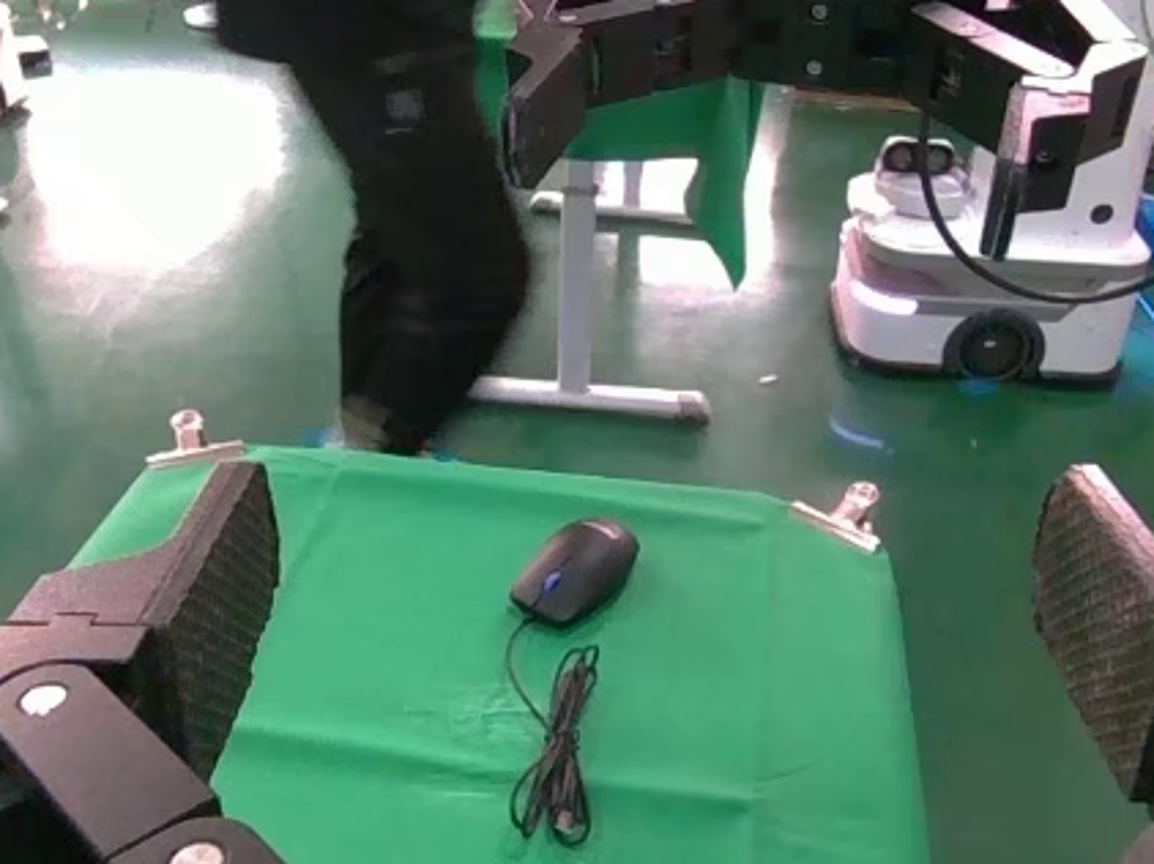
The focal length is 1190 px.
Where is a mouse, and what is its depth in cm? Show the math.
Pixel: (572, 572)
Edges: (539, 622), (618, 524)
Size in pixels = √((618 - 539)² + (622 - 524)²) = 126 px
Physical size ≈ 9.4 cm
Depth = focal length · physical size / size in pixels = 1190 · 9.4 / 126 = 88.8 cm
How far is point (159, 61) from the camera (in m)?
4.208
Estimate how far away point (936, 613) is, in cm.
194.1
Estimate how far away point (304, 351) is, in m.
2.574
